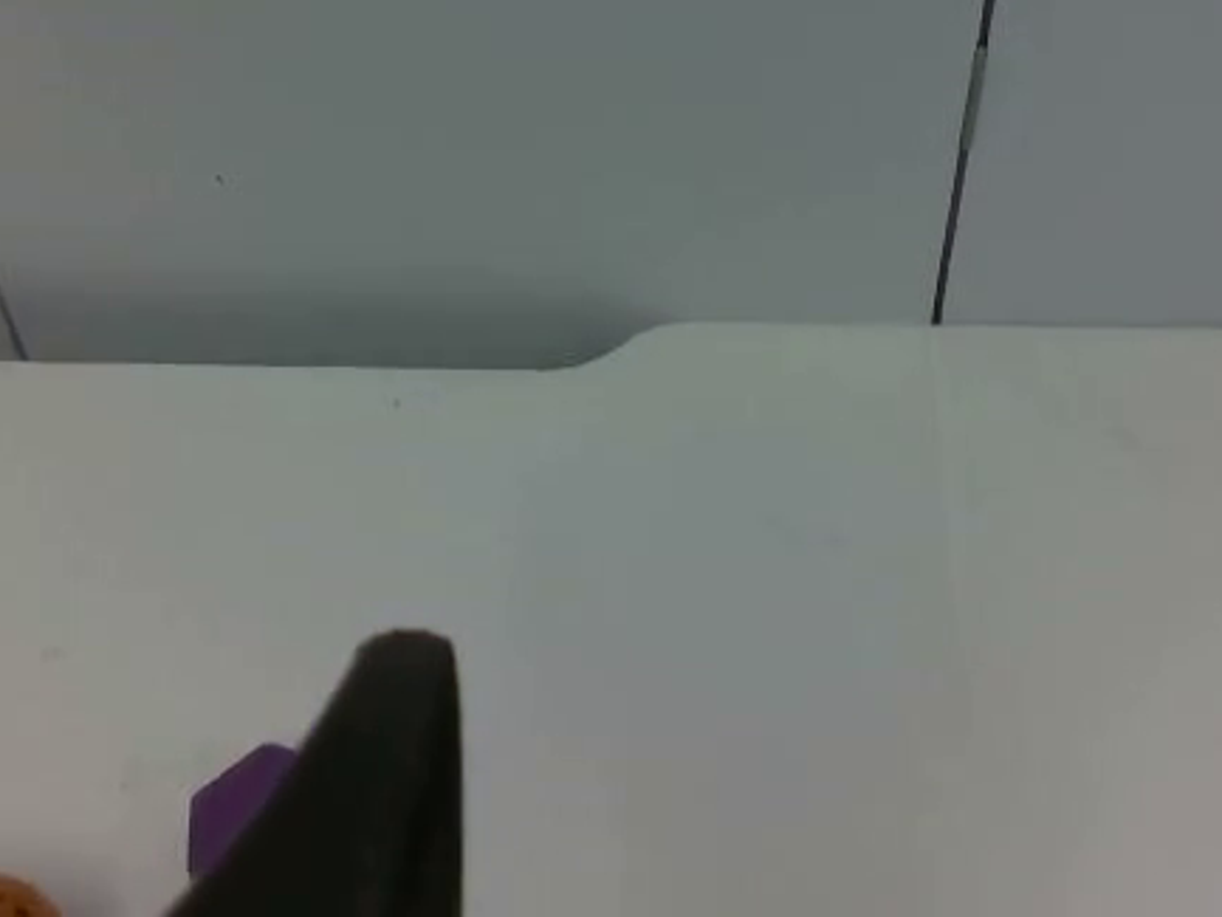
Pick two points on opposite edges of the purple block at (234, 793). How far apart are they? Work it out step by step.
Physical span ≈ 4.5 cm
Edges: (187, 851), (276, 745)
Span in the image = sqrt((276 - 187)^2 + (851 - 745)^2) = 138 px
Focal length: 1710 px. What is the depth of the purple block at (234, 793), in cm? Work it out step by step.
Distance from the camera = focal length * physical span / span in the image = 1710 * 4.5 / 138 = 55.8 cm
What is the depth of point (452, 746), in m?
0.10
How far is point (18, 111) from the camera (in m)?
0.69
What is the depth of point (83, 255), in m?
0.74
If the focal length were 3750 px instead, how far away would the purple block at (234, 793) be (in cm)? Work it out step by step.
Distance from the camera = focal length * physical span / span in the image = 3750 * 4.5 / 138 = 122.3 cm
